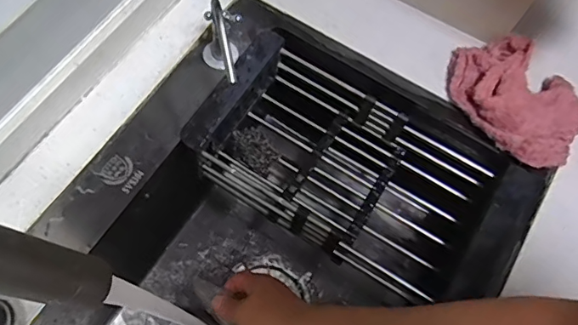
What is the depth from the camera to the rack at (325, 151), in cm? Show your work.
Edges: (217, 85), (467, 242)
Physical size across the view ≈ 36.5 cm
Size in the image = √((467 − 217)² + (242 − 85)²) = 295 px
Focal length ≈ 500 px
Depth = focal length × physical size / size in the image = 500 × 36.5 / 295 = 61.9 cm
